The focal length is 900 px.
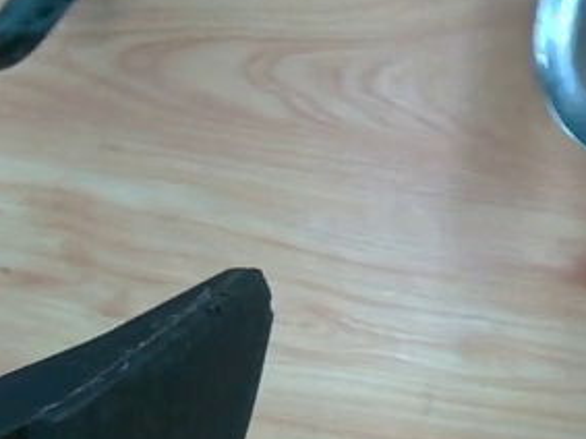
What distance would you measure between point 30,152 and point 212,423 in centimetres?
22.5

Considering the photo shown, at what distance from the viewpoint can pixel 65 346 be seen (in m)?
0.350

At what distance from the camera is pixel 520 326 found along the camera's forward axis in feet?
0.967

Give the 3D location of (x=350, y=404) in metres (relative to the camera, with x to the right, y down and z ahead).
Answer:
(0.021, 0.065, 0.320)

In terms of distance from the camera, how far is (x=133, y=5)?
31.5 centimetres

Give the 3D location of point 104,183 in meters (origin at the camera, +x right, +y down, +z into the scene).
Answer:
(-0.061, -0.013, 0.332)

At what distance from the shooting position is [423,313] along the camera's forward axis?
1.001 feet

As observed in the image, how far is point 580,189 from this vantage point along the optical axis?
279 mm

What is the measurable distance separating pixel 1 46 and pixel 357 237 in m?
0.119

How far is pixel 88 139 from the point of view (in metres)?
0.330

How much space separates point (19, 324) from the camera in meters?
0.354

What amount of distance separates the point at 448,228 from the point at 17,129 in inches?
5.98

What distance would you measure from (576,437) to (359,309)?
87 mm

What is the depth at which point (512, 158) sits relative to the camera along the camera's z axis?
0.284m

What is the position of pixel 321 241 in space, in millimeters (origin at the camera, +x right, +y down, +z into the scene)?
(11, 7, 311)

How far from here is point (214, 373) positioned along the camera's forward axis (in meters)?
0.132

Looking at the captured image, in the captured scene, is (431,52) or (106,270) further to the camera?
(106,270)

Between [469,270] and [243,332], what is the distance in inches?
6.54

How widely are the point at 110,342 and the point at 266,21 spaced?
0.656 feet
